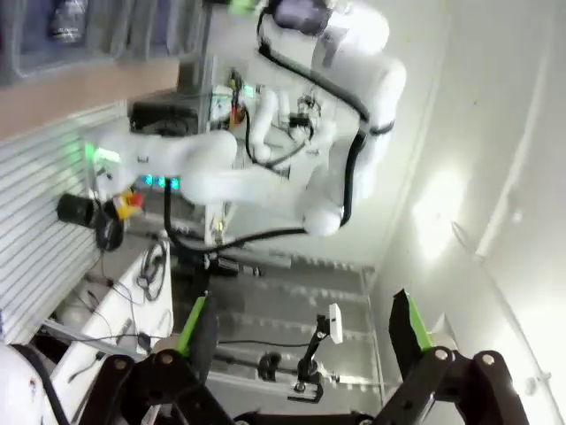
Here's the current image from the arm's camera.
[request] depth check: the point at (x=536, y=184) vs the point at (x=263, y=302), which is farther
Reply in plain English.
[reply] That's the point at (x=263, y=302).
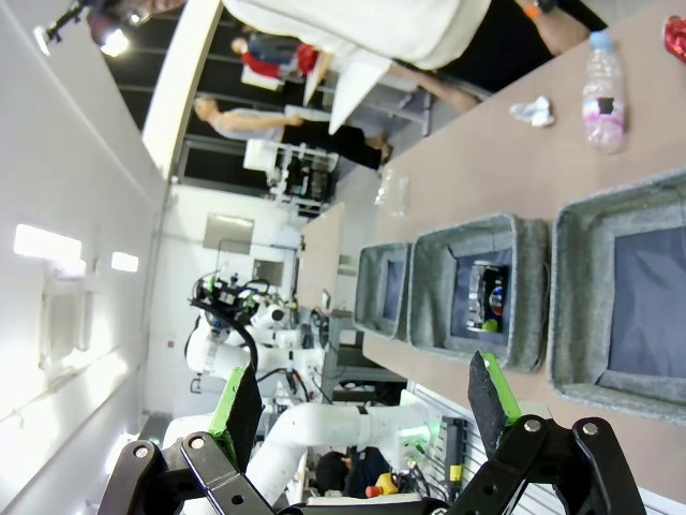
[request] depth check: the point at (x=322, y=197) vs the point at (x=503, y=119), which is farther
Reply in plain English.
[reply] That's the point at (x=322, y=197).
